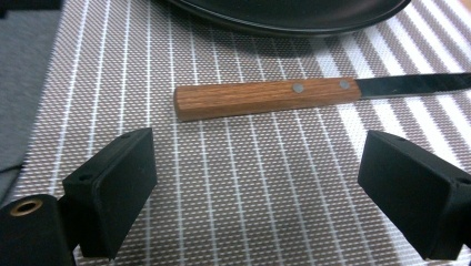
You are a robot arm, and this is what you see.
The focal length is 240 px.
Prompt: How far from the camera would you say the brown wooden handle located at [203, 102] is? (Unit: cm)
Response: 11.3

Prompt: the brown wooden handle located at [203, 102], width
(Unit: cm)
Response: 1.5

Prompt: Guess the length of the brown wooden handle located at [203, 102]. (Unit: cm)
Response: 9.8

